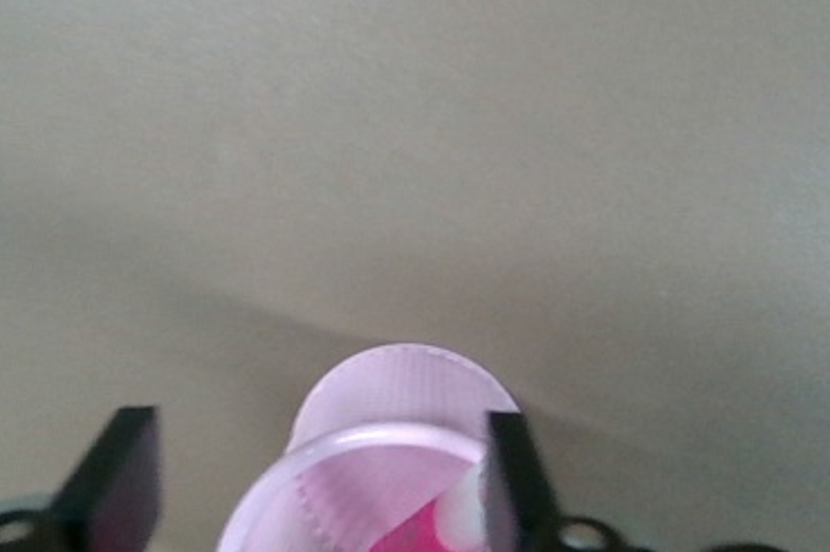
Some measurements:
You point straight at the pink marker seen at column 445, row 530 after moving 3 centimeters right and 4 centimeters down.
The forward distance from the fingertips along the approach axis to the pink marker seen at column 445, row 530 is 5 centimeters.
